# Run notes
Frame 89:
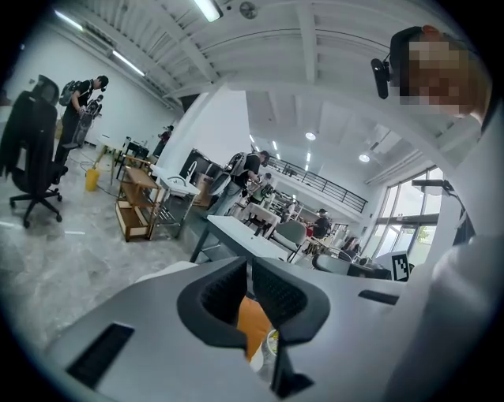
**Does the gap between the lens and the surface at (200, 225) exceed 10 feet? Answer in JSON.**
{"result": false}

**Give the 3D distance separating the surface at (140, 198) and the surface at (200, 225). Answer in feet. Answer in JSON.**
{"result_ft": 3.1}

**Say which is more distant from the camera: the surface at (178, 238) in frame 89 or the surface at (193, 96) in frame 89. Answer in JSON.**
{"result": "surface at (193, 96) in frame 89"}

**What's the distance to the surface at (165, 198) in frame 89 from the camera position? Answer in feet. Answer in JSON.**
{"result_ft": 4.0}

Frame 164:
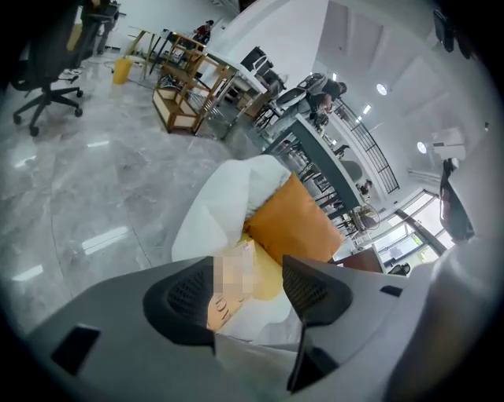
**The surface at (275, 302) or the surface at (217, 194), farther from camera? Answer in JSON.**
{"result": "surface at (275, 302)"}

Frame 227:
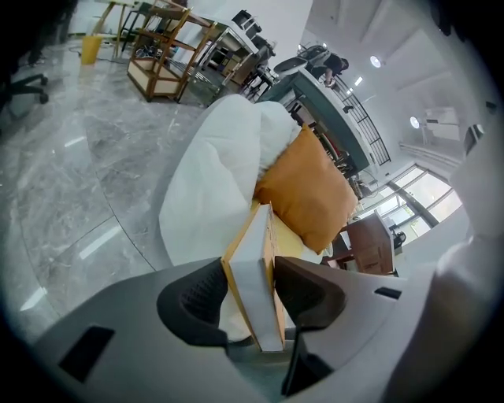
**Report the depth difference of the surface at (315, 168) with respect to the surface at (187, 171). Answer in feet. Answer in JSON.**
{"result_ft": 0.9}

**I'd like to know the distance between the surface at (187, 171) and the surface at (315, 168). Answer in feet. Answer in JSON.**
{"result_ft": 1.5}

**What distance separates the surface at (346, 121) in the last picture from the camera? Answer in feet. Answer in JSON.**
{"result_ft": 1.7}

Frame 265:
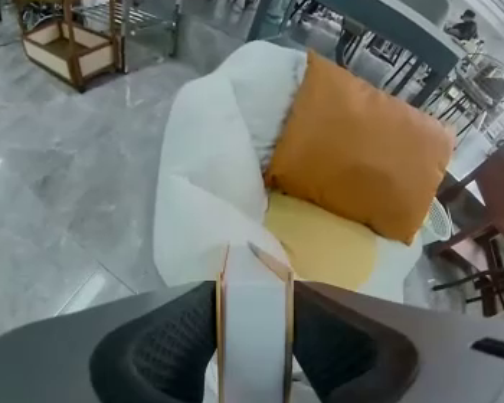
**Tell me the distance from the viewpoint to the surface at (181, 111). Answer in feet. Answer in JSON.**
{"result_ft": 1.2}

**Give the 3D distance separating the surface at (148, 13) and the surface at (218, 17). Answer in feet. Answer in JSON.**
{"result_ft": 1.6}

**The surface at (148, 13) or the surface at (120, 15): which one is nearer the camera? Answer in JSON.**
{"result": "surface at (120, 15)"}

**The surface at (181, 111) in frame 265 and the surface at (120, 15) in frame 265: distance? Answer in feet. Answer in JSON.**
{"result_ft": 3.3}

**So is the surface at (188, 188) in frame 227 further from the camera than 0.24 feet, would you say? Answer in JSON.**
{"result": true}

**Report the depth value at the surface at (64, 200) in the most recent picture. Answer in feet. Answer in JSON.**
{"result_ft": 2.0}

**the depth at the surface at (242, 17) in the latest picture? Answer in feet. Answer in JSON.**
{"result_ft": 4.3}

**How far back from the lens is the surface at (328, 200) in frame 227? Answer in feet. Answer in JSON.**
{"result_ft": 1.5}

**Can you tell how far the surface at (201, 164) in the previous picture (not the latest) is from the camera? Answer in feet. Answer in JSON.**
{"result_ft": 0.5}

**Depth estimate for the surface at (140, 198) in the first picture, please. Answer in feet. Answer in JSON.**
{"result_ft": 3.7}

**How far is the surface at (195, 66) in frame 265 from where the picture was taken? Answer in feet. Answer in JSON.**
{"result_ft": 4.3}

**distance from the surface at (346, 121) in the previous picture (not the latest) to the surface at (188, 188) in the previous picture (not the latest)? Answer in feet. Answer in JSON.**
{"result_ft": 2.7}

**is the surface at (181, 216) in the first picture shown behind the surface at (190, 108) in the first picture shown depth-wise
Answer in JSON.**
{"result": false}

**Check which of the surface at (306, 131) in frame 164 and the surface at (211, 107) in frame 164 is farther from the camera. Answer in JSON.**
{"result": "surface at (211, 107) in frame 164"}

